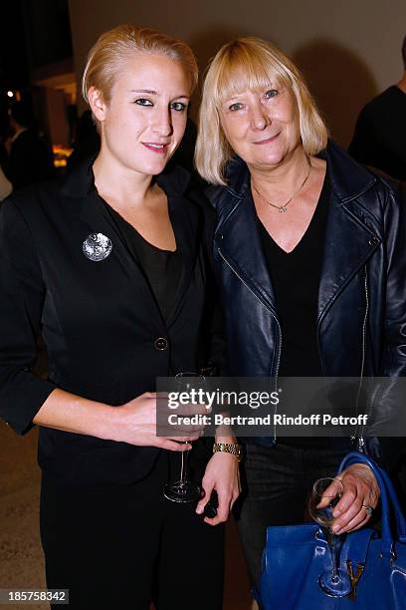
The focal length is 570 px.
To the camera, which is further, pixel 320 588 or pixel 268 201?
pixel 268 201

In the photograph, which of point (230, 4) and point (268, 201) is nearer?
point (268, 201)

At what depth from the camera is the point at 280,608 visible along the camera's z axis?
1.36 metres

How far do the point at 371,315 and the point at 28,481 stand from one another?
2275mm

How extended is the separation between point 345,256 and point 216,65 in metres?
0.65

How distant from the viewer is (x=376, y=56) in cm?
358

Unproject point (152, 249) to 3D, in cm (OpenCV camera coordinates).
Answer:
(-12, -13, 138)

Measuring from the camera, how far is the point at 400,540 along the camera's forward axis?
1.28 m

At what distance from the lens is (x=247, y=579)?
7.93 ft

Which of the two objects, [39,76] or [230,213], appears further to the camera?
[39,76]

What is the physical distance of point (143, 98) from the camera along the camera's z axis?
1.29m

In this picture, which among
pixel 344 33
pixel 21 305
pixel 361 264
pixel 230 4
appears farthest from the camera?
pixel 230 4

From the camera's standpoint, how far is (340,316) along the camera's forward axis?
60.4 inches

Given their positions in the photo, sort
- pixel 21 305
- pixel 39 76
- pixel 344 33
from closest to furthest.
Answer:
pixel 21 305
pixel 344 33
pixel 39 76

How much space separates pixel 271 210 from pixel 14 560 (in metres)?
1.92

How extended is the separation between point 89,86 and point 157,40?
19 centimetres

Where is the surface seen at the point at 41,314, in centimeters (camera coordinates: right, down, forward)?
(-37, 2, 130)

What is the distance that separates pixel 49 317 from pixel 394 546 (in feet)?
3.06

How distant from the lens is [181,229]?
57.6 inches

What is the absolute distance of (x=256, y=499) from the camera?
1662 mm

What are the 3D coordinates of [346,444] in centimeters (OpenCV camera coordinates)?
(41, 39, 161)

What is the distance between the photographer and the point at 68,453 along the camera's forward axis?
1.36m

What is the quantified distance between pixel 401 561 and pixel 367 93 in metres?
3.19
